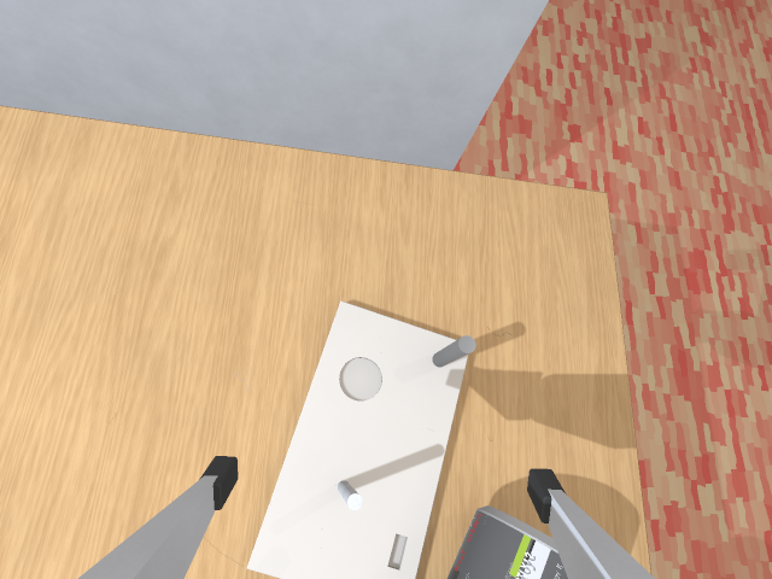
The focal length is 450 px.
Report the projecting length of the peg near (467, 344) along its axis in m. 0.05
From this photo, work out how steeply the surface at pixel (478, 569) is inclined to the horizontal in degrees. 65
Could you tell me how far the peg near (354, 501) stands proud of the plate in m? 0.06
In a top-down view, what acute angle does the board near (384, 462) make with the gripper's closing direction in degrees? 75
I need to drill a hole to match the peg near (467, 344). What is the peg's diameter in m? 0.01
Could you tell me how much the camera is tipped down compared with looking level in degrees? 70
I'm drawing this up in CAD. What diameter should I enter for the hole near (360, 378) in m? 0.03
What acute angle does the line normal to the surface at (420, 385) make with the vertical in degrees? 0
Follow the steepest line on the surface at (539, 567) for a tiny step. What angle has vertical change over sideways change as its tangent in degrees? 25
